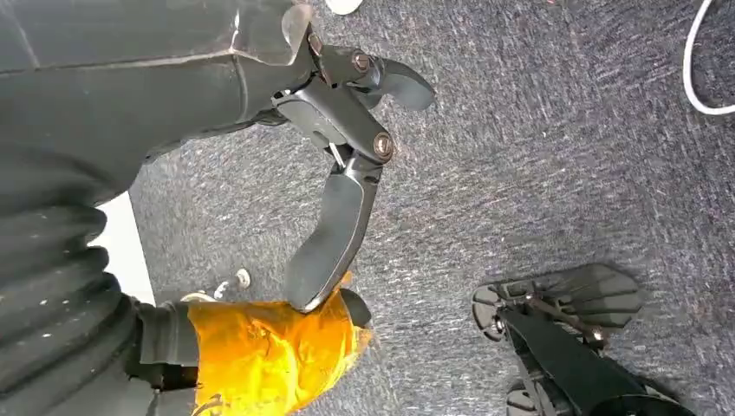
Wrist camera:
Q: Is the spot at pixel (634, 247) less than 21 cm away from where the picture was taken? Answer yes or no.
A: no
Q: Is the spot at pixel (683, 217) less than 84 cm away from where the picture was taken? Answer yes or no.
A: yes
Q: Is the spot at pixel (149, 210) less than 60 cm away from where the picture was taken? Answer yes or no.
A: no
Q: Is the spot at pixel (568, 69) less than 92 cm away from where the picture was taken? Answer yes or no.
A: yes
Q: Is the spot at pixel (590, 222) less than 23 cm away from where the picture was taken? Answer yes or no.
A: no
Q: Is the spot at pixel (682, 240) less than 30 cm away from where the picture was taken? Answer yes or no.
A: no
